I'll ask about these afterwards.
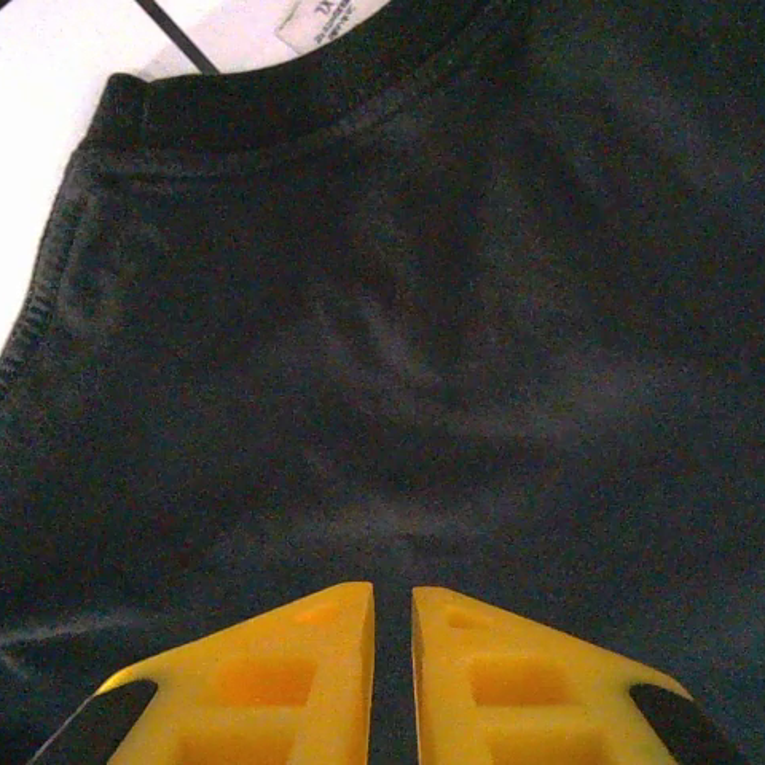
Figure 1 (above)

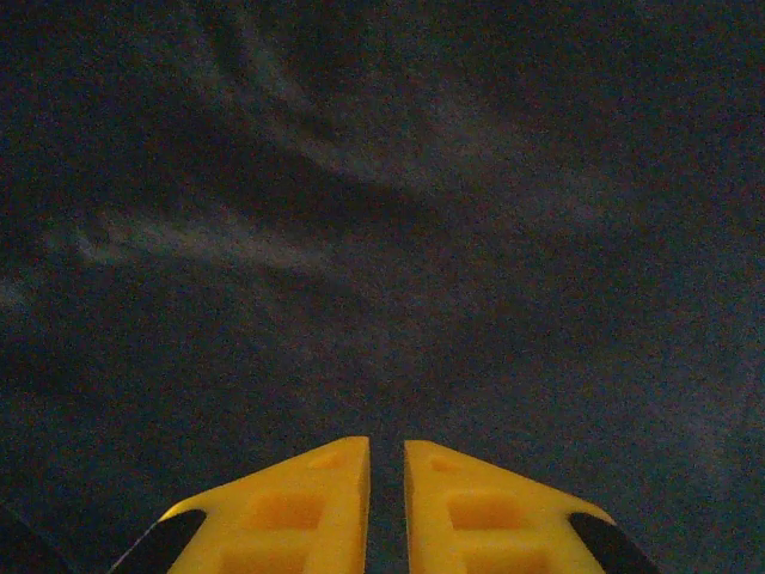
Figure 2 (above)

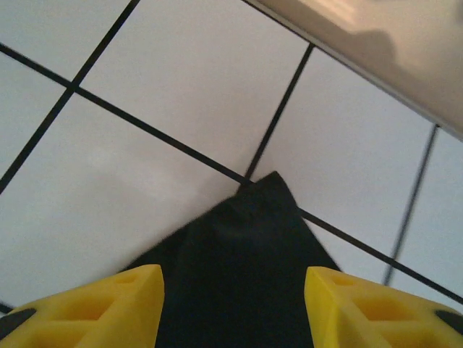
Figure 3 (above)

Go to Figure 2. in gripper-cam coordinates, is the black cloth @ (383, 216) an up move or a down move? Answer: Up
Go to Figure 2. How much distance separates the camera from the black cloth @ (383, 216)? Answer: 6.2 inches
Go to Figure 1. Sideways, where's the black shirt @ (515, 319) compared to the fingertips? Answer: Right by 1.5 inches
